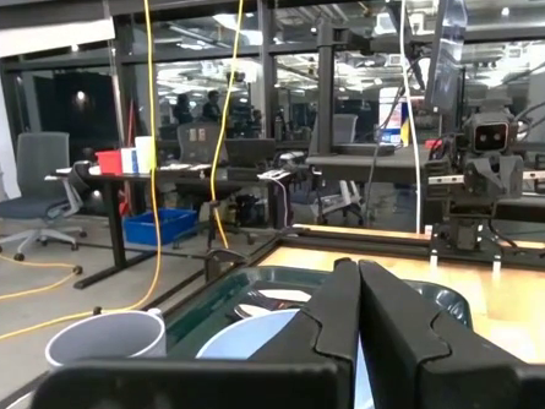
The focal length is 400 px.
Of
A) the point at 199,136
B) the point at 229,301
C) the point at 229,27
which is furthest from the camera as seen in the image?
the point at 229,27

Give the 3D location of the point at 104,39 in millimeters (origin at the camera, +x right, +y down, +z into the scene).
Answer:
(-1625, -1606, 4042)

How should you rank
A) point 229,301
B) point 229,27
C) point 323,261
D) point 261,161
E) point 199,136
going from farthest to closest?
point 229,27 > point 199,136 > point 261,161 > point 323,261 > point 229,301

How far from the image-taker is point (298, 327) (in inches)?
2.66

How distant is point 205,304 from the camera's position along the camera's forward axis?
0.539 metres

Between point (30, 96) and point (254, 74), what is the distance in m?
2.474

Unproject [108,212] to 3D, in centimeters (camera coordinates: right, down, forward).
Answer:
(-116.2, 5.9, 294.0)

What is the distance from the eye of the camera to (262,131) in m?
3.735

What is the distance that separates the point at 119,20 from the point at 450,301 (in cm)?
432.4

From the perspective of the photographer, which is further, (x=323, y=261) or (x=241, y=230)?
(x=241, y=230)

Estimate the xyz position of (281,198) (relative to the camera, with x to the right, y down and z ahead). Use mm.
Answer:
(54, -31, 2295)

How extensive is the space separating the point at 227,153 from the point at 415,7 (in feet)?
6.580

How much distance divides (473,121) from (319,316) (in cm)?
63.1

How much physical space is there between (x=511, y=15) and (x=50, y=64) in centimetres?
447.1

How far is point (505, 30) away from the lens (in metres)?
3.259

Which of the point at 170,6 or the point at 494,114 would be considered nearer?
the point at 494,114

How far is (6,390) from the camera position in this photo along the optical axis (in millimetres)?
1712

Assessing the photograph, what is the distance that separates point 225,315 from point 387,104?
1.082 m

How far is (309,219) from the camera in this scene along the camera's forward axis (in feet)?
8.351

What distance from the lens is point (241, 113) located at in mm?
3887

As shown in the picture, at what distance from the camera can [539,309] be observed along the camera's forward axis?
1.685 feet

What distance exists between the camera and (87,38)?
4.086 m

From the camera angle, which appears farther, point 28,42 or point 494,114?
point 28,42
